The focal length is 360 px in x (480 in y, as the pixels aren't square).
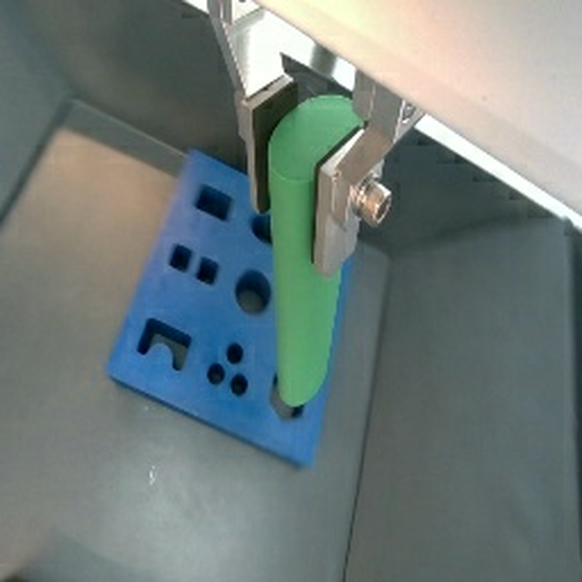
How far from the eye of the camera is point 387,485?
0.405 m

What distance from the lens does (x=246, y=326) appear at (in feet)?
1.321

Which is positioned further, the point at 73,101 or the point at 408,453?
the point at 73,101

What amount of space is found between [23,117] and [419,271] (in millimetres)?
536

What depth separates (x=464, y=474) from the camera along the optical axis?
364 mm

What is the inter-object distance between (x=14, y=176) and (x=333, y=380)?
1.452ft

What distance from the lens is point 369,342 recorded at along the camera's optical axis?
48.3 cm

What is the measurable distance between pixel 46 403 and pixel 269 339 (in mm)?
249

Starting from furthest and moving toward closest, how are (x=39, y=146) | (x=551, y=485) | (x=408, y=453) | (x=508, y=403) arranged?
(x=39, y=146), (x=408, y=453), (x=508, y=403), (x=551, y=485)

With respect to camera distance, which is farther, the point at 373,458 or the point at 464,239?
the point at 464,239

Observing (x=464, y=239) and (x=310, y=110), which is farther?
(x=464, y=239)

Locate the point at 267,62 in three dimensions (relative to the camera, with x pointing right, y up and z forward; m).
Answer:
(-0.006, 0.064, 0.132)

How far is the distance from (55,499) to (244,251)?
280 mm

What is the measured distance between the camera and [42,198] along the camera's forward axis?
0.443m

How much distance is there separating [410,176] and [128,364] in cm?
36.8

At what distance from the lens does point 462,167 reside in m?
0.417

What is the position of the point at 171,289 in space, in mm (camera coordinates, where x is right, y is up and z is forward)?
(-126, 1, 396)

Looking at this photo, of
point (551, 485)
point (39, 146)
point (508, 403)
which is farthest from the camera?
point (39, 146)

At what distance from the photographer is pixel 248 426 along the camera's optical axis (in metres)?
0.374

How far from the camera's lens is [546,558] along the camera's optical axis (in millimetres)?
304

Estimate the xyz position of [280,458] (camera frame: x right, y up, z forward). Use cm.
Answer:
(-0.4, -14.9, 42.1)

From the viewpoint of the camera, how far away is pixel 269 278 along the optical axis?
42.4 centimetres

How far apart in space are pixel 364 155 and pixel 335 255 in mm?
33
